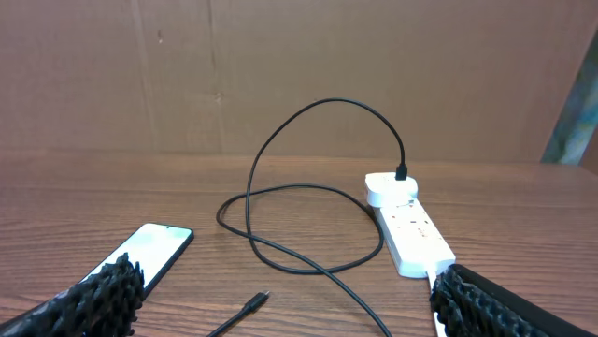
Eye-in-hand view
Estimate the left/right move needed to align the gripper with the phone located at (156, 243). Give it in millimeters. 174 millimeters left
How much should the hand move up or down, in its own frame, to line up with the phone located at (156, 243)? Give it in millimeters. 169 millimeters down
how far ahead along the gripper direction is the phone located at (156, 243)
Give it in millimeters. 227 millimeters
